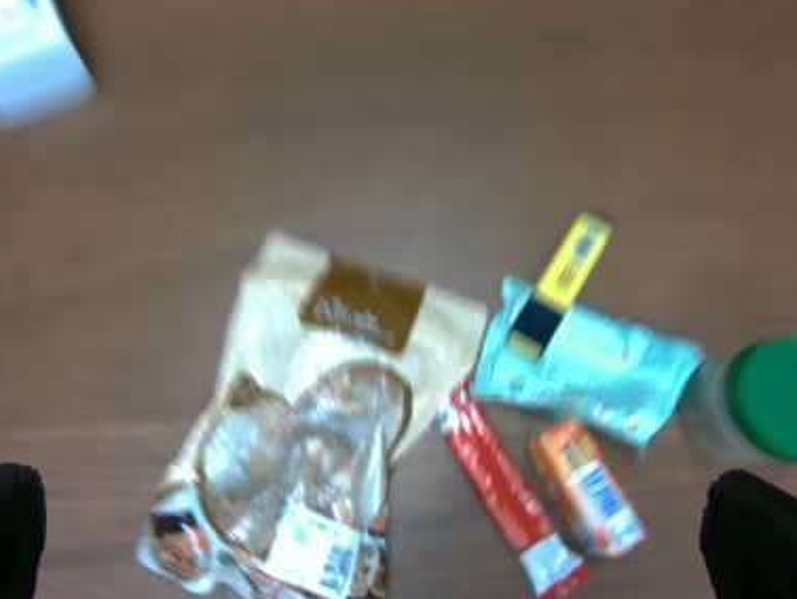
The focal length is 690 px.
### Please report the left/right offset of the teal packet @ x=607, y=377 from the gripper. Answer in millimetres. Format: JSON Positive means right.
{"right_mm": 138}

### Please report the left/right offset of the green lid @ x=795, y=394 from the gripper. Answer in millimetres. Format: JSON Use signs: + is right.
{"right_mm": 216}

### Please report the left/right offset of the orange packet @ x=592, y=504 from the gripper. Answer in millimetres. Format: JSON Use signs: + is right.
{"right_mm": 114}

